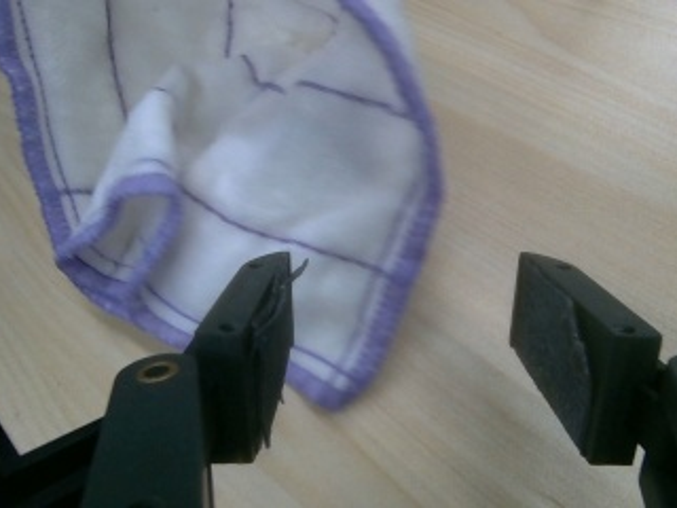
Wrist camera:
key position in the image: Can't see any key
cloth position in the image: 231,212
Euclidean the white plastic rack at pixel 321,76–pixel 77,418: White plastic rack not visible
